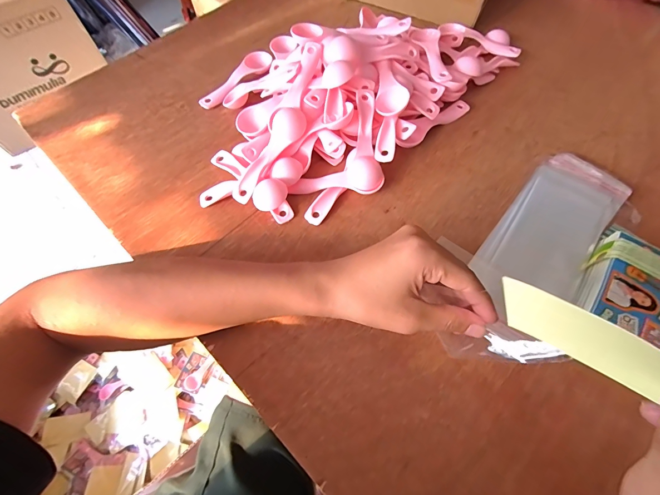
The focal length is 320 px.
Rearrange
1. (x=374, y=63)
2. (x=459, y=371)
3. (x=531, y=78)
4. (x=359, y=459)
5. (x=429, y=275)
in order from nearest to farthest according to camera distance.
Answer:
(x=429, y=275)
(x=359, y=459)
(x=459, y=371)
(x=374, y=63)
(x=531, y=78)

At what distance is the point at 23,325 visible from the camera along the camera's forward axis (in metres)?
0.24

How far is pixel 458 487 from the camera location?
24.4 cm

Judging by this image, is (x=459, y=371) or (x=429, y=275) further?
(x=459, y=371)

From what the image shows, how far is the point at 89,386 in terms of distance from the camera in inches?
34.81

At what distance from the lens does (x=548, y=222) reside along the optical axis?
0.33 m

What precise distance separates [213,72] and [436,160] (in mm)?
334

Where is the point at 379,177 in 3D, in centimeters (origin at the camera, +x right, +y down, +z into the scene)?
(5.3, -7.5, 34.3)

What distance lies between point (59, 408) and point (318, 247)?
3.355 ft

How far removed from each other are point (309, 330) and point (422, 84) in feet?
0.99

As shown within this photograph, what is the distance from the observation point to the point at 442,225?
33.9 cm

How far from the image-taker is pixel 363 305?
23.8cm

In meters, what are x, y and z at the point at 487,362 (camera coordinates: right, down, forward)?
(0.136, 0.100, 0.279)

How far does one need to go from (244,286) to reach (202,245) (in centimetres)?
11.1

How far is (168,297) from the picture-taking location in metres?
0.25

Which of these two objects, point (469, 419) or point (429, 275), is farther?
point (469, 419)

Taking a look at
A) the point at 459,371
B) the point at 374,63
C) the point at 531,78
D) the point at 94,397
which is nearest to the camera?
the point at 459,371

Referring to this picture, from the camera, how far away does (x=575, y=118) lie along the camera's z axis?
1.339 feet

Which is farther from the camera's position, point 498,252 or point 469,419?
point 498,252

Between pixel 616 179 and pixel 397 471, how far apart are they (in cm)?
37.4

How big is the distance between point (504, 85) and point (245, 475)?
1.971 ft

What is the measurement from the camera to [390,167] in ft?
1.21

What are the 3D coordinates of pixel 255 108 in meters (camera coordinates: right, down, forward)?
(-0.084, -0.156, 0.364)
